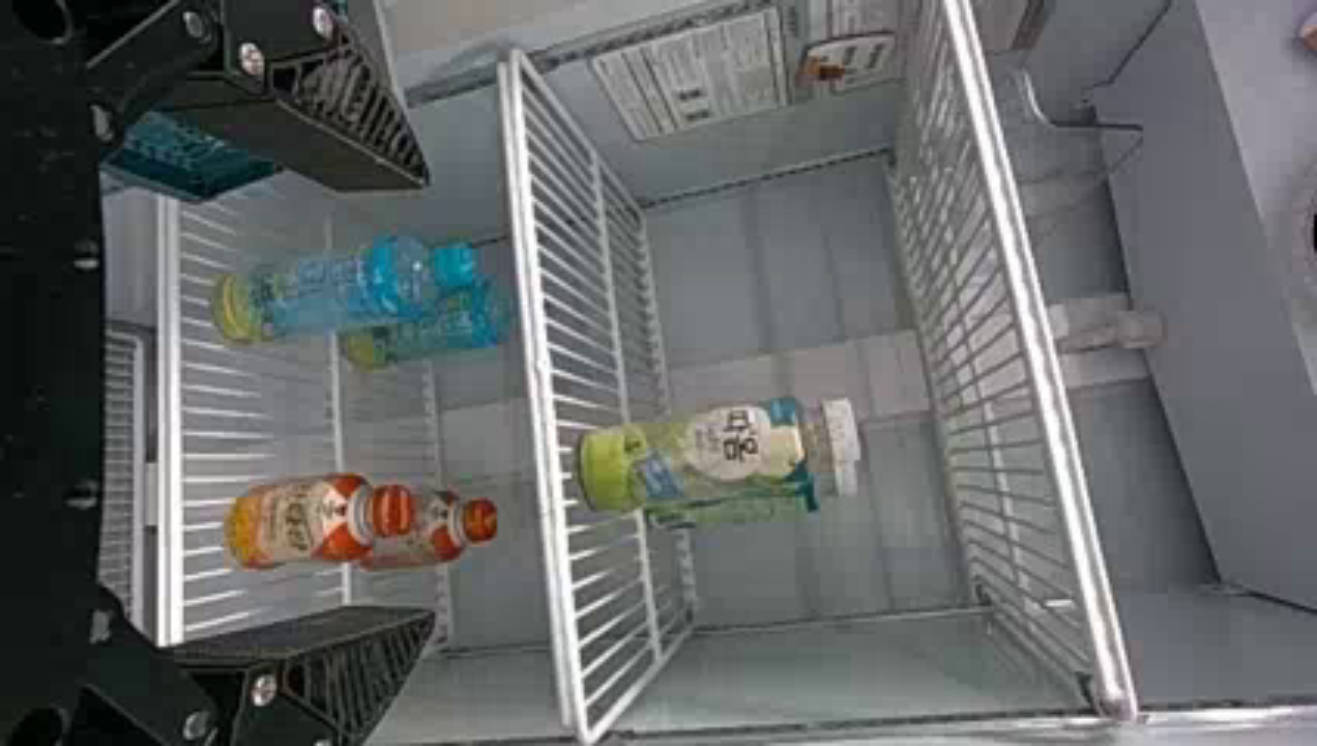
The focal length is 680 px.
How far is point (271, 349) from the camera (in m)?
0.575
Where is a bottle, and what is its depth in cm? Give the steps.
Position in the image: (377, 287)
Opposite edges: (339, 260), (349, 327)
Size in the image = √((349 - 339)² + (327 - 260)²) = 68 px
True size ≈ 5.1 cm
Distance = focal length × true size / size in the image = 680 × 5.1 / 68 = 51.0 cm
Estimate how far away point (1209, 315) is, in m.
0.536
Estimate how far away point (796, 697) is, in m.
0.453
